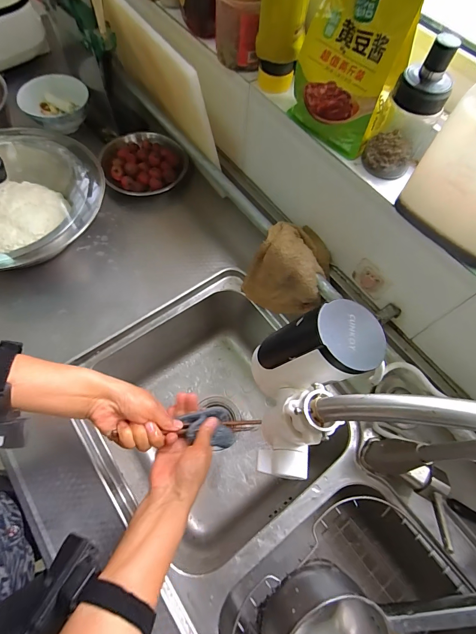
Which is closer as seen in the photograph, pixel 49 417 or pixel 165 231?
pixel 49 417

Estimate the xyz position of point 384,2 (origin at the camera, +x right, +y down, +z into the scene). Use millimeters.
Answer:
(176, -378, 395)

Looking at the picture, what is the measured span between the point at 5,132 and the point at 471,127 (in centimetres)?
86.7

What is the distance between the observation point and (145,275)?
65.9 cm

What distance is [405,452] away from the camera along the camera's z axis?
0.431 meters

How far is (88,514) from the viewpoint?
471 mm

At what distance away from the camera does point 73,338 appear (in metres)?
0.591

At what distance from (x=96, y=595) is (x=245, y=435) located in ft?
1.490

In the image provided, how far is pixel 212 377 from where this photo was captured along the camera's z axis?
2.583 ft

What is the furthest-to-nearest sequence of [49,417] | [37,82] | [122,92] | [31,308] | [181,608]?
[122,92]
[37,82]
[31,308]
[49,417]
[181,608]

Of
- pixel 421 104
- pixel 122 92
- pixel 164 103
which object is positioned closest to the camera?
pixel 421 104

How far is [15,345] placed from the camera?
1.245ft

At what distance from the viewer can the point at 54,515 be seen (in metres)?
0.470

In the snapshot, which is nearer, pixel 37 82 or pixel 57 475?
pixel 57 475

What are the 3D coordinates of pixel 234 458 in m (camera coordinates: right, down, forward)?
(-0.007, 0.308, 0.715)

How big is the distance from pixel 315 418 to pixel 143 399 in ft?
0.822

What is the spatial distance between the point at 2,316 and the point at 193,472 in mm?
481

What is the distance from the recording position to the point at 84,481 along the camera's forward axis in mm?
490

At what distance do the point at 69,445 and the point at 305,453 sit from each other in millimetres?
393

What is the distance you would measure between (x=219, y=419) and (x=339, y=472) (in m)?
0.231

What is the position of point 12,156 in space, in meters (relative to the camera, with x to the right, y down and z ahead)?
(-0.486, -0.346, 0.706)

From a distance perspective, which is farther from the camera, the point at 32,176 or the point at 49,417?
the point at 32,176

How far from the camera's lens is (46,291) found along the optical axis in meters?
0.649
